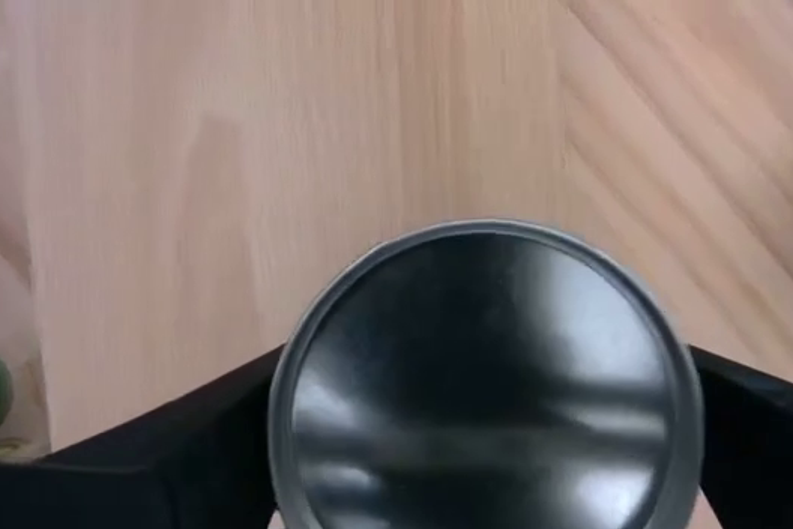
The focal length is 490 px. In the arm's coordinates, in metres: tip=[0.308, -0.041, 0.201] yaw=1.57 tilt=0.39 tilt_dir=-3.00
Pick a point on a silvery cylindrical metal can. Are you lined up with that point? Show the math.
Silvery cylindrical metal can: at (484, 382)
Spot straight below the gripper: (492, 357)
Gap right in the picture ~ -0.002 m
Gap up in the picture ~ 0.000 m
Picture right, in the arm's axes = (cos(yaw), sin(yaw)) = (cos(1.57), sin(1.57)) = (0.001, 1.000)
Picture up, in the arm's axes = (-sin(yaw), cos(yaw)) = (-1.000, 0.001)
Move = gap right * picture right + gap up * picture up = -0.002 * (0.001, 1.000) + 0.000 * (-1.000, 0.001) = (0.000, -0.002) m
Goal = tip + move = (0.308, -0.041) + (0.000, -0.002) = (0.308, -0.043) m
Length of the move = sqrt(0.000**2 + (-0.002)**2) = 0.002 m
Lined up (within 0.02 m)? 0.002 < 0.02, so yes
